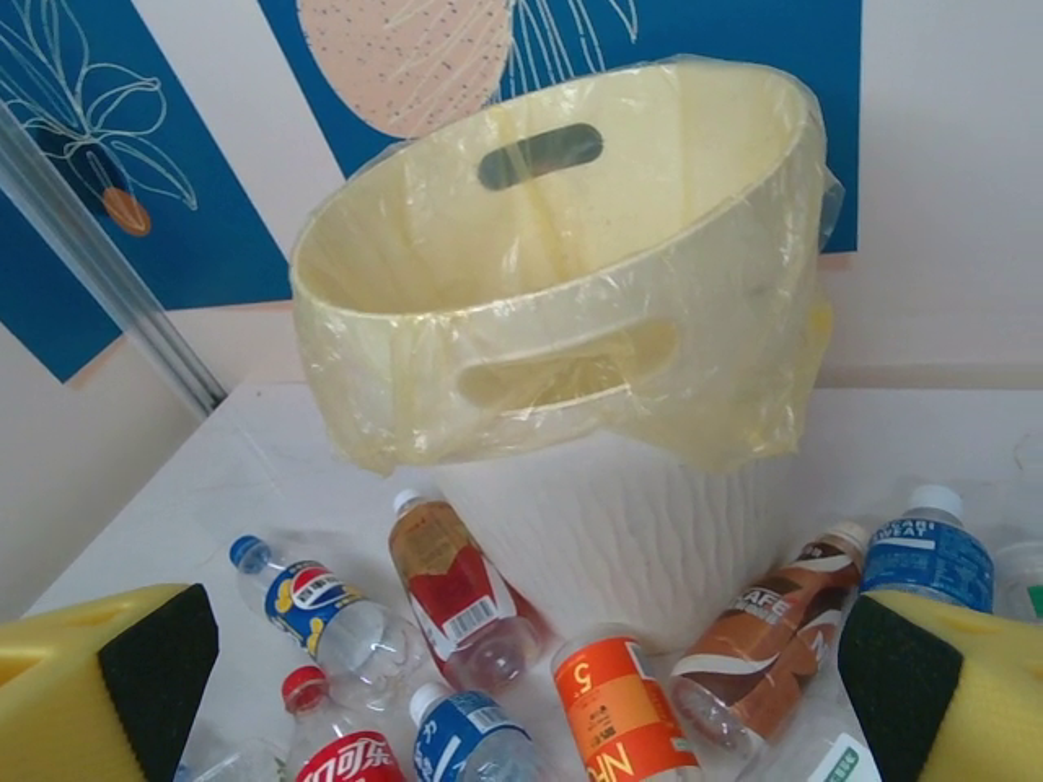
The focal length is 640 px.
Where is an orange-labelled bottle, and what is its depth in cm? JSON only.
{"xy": [623, 709], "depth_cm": 34.2}
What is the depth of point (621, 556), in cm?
33.7
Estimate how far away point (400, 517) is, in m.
0.528
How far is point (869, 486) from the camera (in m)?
0.464
